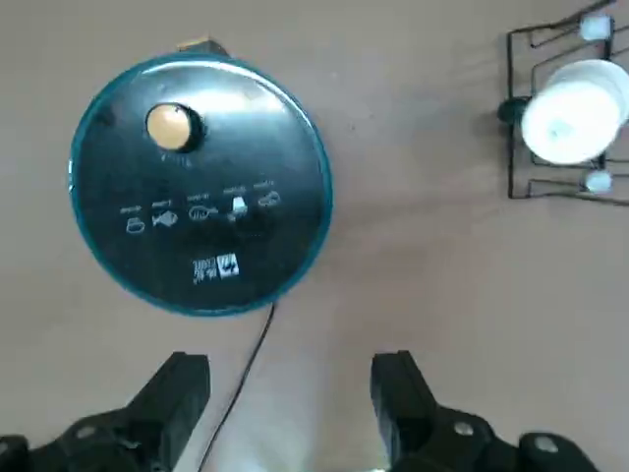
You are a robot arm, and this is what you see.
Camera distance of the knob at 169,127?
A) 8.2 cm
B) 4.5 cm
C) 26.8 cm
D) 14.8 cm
C
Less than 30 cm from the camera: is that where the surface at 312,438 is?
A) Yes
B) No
B
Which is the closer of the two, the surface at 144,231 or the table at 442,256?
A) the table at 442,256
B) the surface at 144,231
B
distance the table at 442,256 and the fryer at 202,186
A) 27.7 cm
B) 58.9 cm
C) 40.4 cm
C
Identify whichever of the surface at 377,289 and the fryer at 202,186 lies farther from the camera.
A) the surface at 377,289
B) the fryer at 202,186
A
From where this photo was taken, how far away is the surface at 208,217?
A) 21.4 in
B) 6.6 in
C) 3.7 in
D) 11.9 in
D
